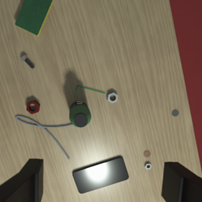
finger-to-bolt at (27, 61) gap ... 424 millimeters.
the bottle at (79, 114) vs the nut at (114, 99) nearest fingers ... The bottle.
Camera frame vertical offset sign from the gripper's centerline for the sponge at (33, 15) ... Up.
the hex key at (87, 88) fingertip range ... 401 millimeters.
the sponge at (33, 15) approach-axis distance ahead of gripper ... 373 millimeters.
required lateral move for the sponge at (33, 15) ... Left.
